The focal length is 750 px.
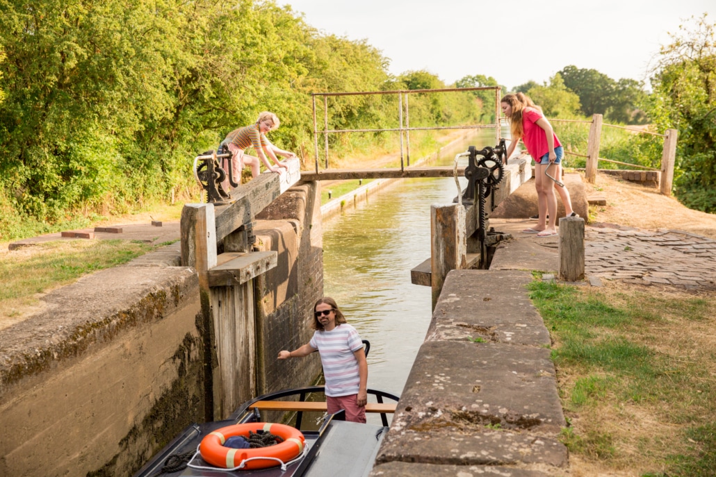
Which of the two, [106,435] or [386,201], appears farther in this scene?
[386,201]

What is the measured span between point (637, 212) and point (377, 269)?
23.4ft

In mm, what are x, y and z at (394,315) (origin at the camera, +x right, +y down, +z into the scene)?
(687, 1453, 14102)

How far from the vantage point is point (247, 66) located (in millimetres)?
19109

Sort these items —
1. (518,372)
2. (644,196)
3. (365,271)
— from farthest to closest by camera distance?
(365,271) → (644,196) → (518,372)

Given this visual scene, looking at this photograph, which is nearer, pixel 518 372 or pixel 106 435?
pixel 518 372

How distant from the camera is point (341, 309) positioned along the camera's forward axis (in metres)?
14.1

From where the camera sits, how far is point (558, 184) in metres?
8.74

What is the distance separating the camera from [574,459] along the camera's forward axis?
3.23 m

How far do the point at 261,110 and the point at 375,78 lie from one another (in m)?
27.8

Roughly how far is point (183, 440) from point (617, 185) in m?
10.7

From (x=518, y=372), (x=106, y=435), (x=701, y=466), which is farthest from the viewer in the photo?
(x=106, y=435)

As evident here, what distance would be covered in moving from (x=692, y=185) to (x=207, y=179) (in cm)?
1255

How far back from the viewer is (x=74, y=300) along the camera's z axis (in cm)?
615

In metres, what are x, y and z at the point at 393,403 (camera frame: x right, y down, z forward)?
(0.33, 1.54, 6.96)

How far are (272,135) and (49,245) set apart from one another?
51.3ft

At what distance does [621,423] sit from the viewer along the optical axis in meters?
3.58

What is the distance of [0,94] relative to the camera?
11711 millimetres

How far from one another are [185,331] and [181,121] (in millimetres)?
12489

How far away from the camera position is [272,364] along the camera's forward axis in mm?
9688

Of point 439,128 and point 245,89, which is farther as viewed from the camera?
point 245,89

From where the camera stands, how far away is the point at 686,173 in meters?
16.7

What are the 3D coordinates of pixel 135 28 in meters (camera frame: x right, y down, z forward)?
(-4.09, -3.85, 13.74)
